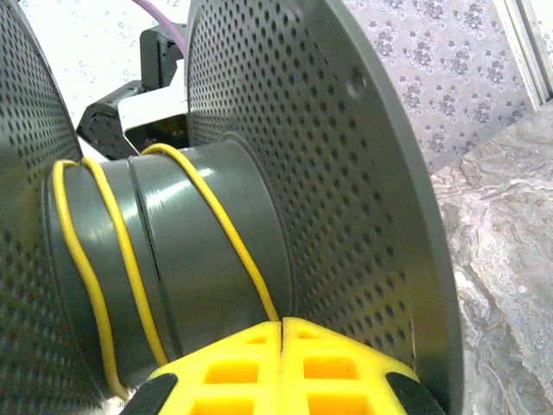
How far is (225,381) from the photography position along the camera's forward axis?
73mm

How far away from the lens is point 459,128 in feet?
2.547

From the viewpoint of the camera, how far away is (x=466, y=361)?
1.394ft

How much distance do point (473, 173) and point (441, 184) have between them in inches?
2.51

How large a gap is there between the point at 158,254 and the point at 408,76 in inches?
29.64

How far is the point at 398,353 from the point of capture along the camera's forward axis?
0.244 ft

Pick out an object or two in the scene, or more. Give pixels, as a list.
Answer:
- cord (217, 212)
- hub (191, 243)

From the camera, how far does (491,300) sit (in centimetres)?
46.3

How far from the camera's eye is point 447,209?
648mm

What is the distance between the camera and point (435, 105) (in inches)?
29.60

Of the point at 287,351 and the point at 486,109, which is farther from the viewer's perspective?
the point at 486,109

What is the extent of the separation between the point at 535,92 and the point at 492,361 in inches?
24.99

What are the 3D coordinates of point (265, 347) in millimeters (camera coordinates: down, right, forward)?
(31, -3, 73)

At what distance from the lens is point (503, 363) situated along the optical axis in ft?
1.305

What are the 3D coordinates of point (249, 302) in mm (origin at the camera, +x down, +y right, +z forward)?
(34, -10, 121)

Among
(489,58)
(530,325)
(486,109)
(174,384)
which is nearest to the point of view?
(174,384)

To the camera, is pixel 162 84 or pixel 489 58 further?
pixel 489 58

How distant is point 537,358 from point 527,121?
515 mm
